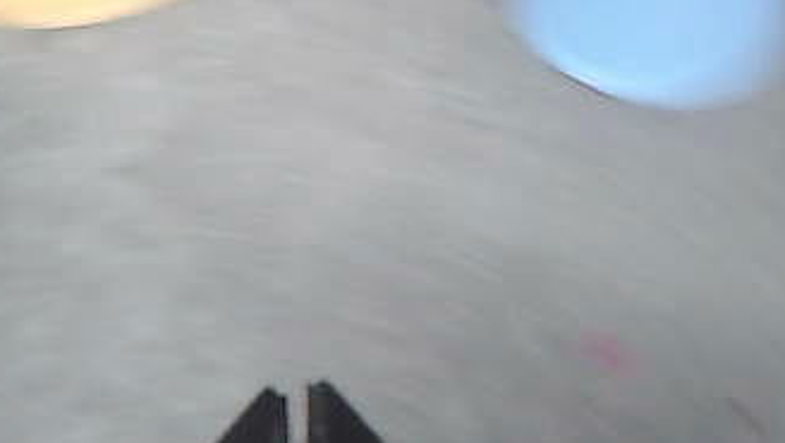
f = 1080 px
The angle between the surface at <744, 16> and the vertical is 9 degrees.
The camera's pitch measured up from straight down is 29 degrees.
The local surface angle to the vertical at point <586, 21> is 8 degrees.
